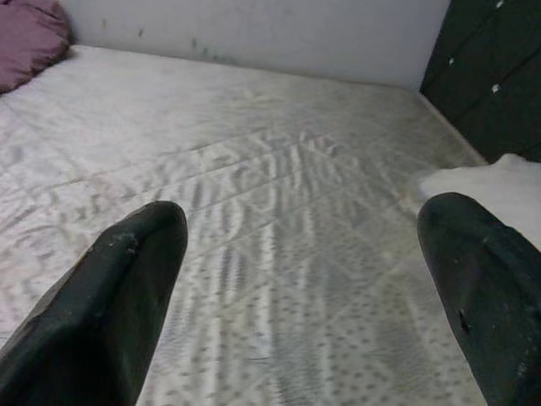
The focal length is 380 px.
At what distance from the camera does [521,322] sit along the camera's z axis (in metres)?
0.06

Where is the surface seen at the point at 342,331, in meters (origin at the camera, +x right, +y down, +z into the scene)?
(0.095, 0.169, 0.492)

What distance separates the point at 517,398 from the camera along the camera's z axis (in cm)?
6.4

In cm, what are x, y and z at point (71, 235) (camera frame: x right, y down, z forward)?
(-30.0, 4.9, 57.2)

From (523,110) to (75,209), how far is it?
3.134ft

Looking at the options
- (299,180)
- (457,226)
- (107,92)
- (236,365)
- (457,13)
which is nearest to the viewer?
(457,226)

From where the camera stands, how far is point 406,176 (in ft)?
2.78

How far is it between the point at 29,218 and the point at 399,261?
593mm

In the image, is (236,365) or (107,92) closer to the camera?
(236,365)

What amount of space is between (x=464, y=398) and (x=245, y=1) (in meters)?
1.22

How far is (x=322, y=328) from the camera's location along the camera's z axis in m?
0.49

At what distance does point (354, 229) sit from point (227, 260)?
0.24 meters

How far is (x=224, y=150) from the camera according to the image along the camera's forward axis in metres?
0.83

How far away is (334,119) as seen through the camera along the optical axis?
1.05m

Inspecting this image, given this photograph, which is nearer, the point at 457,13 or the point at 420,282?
the point at 420,282

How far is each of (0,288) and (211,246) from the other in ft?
0.90

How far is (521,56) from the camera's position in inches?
33.99

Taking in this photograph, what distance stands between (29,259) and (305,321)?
0.39 metres

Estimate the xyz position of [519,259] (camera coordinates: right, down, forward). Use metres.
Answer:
(0.045, 0.010, 0.066)

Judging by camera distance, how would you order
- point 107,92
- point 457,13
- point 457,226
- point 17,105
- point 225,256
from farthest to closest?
point 457,13 → point 107,92 → point 17,105 → point 225,256 → point 457,226

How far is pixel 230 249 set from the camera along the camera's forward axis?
586mm

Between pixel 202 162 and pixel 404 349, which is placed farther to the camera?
pixel 202 162

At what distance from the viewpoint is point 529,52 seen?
83.9 centimetres
